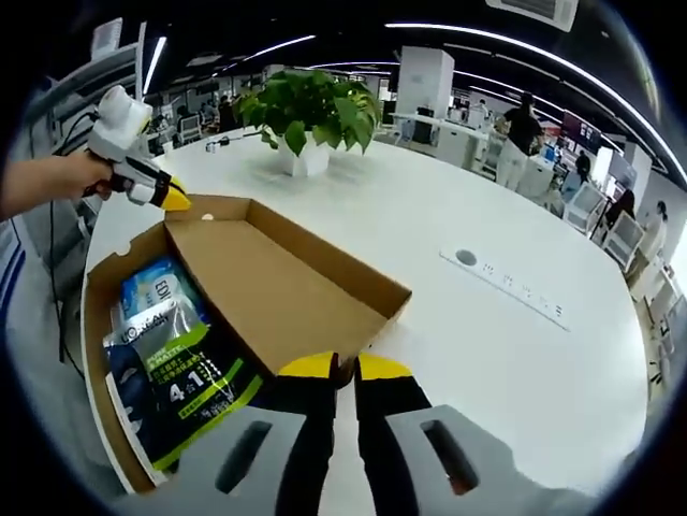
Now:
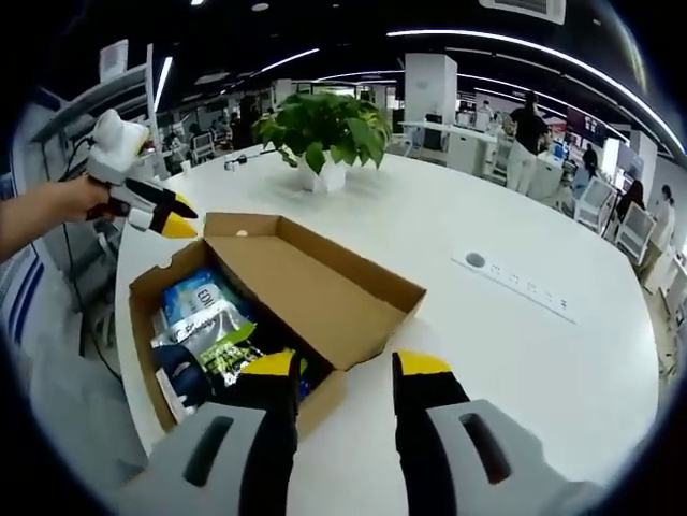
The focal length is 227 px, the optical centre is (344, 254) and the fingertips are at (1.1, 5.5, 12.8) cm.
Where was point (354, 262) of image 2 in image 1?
[331, 256]
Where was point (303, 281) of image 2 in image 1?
[267, 275]
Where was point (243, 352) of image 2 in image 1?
[192, 359]
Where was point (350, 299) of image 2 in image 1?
[323, 298]
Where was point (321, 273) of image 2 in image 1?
[291, 266]
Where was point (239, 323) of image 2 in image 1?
[192, 323]
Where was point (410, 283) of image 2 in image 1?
[394, 283]
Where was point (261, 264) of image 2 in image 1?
[221, 254]
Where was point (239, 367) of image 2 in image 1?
[187, 378]
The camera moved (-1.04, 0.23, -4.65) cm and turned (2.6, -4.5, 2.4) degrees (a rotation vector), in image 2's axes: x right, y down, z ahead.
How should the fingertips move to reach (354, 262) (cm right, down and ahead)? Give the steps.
Match in image 1: (331, 256)
Lens distortion: small
Corrected for the turn = (331, 256) rotated by (-2.6, 4.5, -2.4) degrees = (349, 266)
Parallax in x = 349 - 354 = -5 px, too small to triangulate
Estimated depth ≈ 32.1 cm
Right of the camera = (x - centre x) * depth / focal length = (354 - 344) * 32.1 / 227 = 1.4 cm
Down from the camera = (y - centre y) * depth / focal length = (262 - 254) * 32.1 / 227 = 1.1 cm
From the fingertips = (right, down, depth) - fingertips = (1.4, 1.1, 32.1) - (1.1, 5.5, 12.8) = (0.3, -4.4, 19.3) cm
Between the fingers? no
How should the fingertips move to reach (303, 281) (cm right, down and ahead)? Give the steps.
Match in image 1: (267, 275)
Lens distortion: too large to triangulate
Estimated depth ≈ 28.3 cm
Right of the camera ≈ -5.3 cm
Down from the camera ≈ 3.4 cm
From the fingertips = (right, down, depth) - fingertips = (-5.3, 3.4, 28.3) - (1.1, 5.5, 12.8) = (-6.4, -2.1, 15.5) cm
Between the fingers? no
